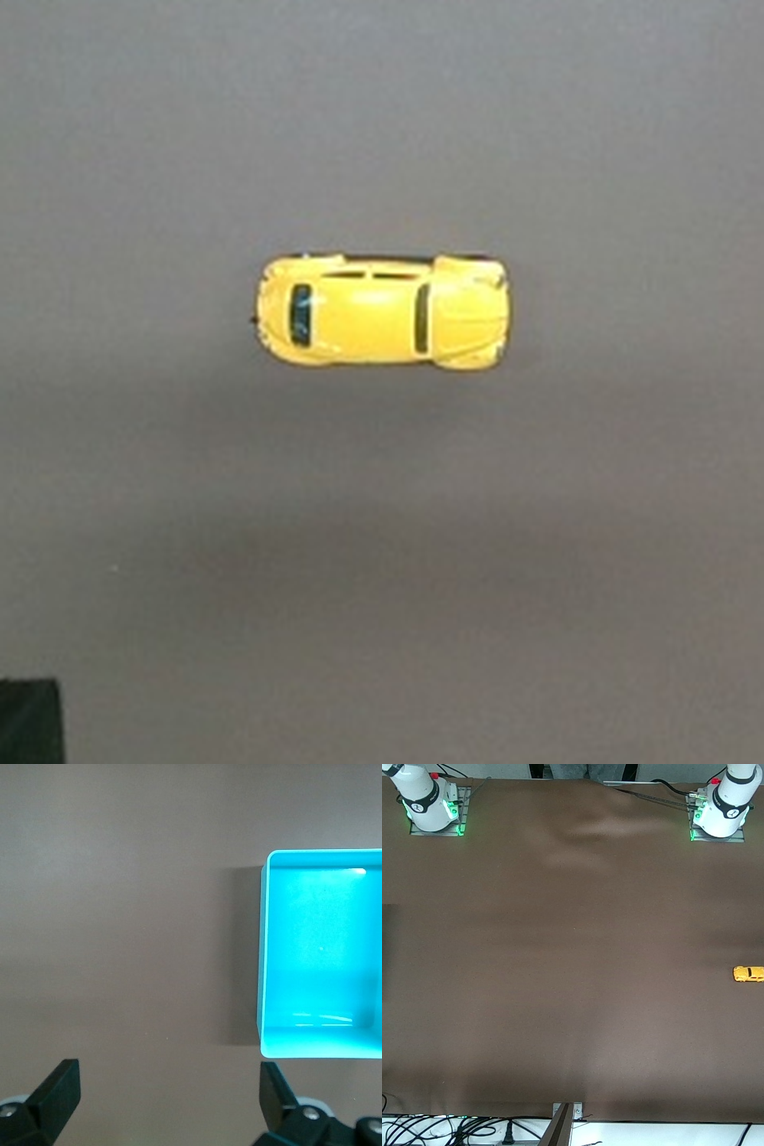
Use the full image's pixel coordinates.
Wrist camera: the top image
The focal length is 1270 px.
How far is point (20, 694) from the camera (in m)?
0.15
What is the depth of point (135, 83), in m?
0.54
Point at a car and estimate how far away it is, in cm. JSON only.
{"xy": [379, 314], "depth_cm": 52.3}
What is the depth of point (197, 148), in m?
0.54
